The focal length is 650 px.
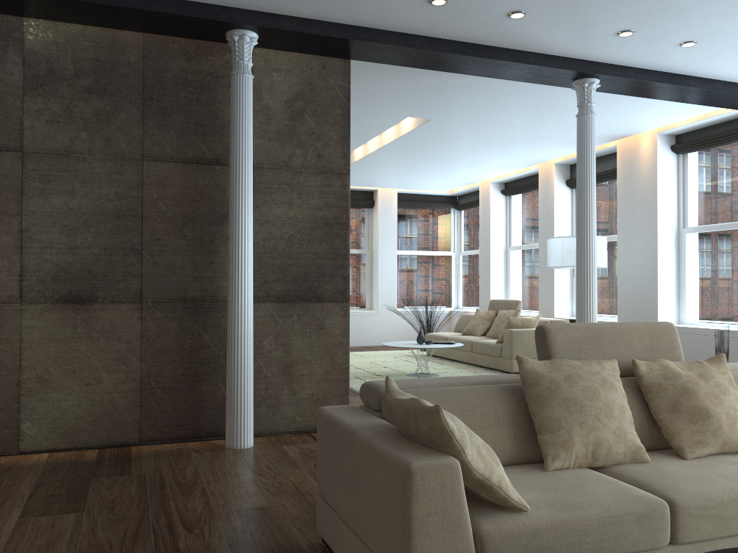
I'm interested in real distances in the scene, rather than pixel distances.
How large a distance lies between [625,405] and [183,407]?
121 inches

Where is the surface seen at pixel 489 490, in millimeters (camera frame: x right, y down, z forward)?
(383, 677, 2063)

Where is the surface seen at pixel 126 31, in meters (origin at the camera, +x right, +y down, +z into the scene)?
(-1.69, -1.71, 4.56)

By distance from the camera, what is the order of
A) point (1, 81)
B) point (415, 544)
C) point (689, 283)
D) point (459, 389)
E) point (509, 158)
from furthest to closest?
point (509, 158) > point (689, 283) > point (1, 81) > point (459, 389) > point (415, 544)

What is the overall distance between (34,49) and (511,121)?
4.89 metres

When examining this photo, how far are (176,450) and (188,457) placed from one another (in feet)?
0.69

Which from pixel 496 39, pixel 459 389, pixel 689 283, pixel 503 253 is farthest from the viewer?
pixel 503 253

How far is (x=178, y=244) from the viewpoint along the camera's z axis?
4656mm

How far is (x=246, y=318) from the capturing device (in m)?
4.51

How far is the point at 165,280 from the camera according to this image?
462 cm

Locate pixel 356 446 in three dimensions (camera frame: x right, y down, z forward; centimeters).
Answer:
(-4, 61, 234)

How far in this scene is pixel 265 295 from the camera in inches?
192

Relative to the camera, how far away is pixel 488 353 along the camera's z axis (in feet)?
28.7

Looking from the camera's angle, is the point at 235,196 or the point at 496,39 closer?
the point at 235,196

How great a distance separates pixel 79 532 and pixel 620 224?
7.44 meters

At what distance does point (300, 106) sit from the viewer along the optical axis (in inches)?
196

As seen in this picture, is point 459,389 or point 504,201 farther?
point 504,201

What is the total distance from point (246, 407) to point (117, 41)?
2.70 m

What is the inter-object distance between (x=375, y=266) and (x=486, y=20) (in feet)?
26.7

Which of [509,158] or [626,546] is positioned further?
[509,158]

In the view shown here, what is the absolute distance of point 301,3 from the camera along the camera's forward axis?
4325 mm

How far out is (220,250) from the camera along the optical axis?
476 centimetres

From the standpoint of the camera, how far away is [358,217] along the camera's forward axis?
1272 centimetres
